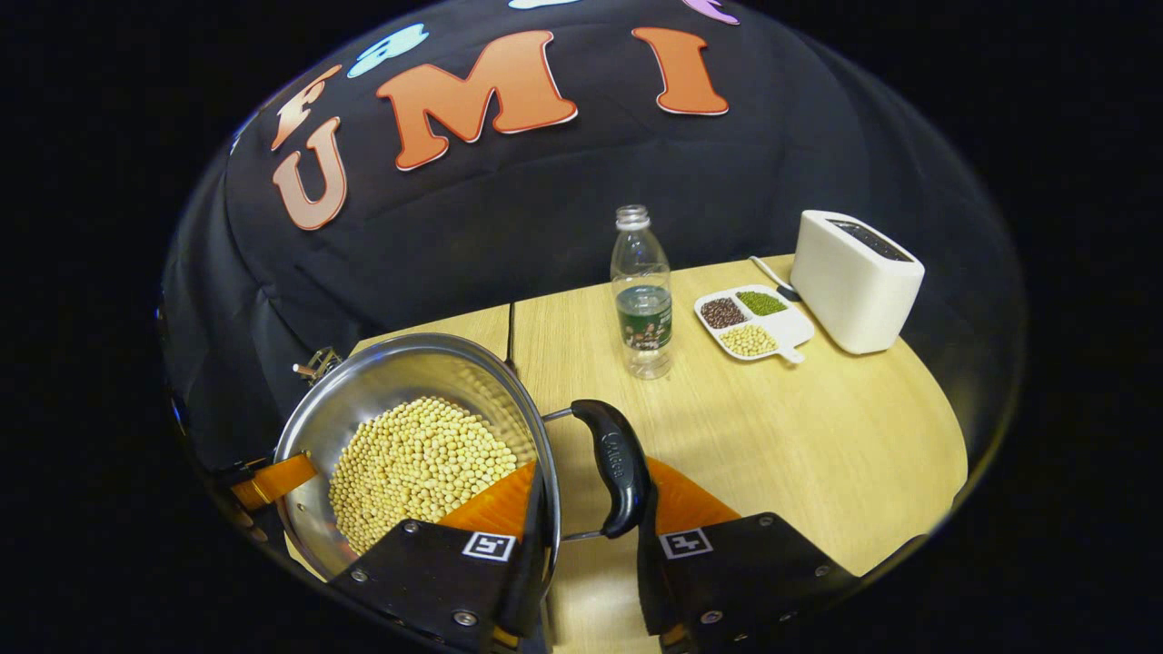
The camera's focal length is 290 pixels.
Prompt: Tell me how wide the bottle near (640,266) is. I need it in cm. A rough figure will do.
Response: ~5 cm

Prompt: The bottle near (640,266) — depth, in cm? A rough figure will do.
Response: ~25 cm

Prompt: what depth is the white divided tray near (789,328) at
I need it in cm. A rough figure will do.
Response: ~34 cm

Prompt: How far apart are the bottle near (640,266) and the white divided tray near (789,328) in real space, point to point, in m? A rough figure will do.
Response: ~0.26 m

